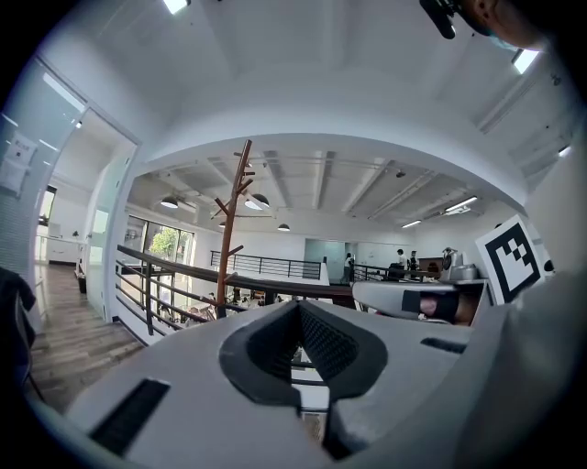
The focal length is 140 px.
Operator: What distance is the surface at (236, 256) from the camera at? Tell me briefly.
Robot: In this image, the depth of the surface at (236, 256) is roughly 637.8 centimeters.
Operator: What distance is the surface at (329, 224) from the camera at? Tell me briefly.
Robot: In this image, the depth of the surface at (329, 224) is roughly 615.3 centimeters.
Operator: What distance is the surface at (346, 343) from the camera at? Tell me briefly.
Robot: In this image, the depth of the surface at (346, 343) is roughly 5.7 centimeters.
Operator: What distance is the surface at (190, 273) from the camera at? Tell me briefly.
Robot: In this image, the depth of the surface at (190, 273) is roughly 105.7 centimeters.
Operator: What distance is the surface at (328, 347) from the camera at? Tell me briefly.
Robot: In this image, the depth of the surface at (328, 347) is roughly 6.8 centimeters.
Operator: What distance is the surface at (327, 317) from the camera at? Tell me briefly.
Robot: In this image, the depth of the surface at (327, 317) is roughly 7.9 centimeters.
